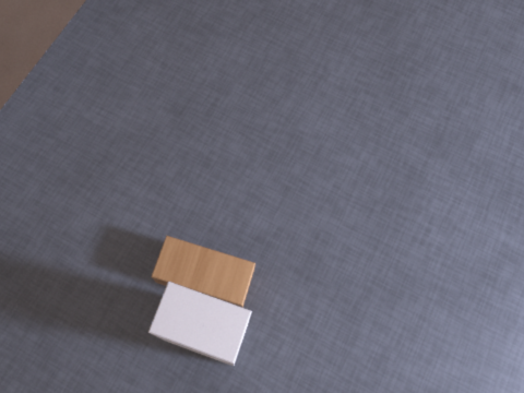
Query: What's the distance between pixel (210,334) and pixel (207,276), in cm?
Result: 8
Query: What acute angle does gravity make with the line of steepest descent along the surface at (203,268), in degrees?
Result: 90
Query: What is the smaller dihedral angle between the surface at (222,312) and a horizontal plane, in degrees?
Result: 0
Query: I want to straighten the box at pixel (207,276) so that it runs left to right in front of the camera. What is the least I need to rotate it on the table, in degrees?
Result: 16
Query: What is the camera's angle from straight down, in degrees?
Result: 19
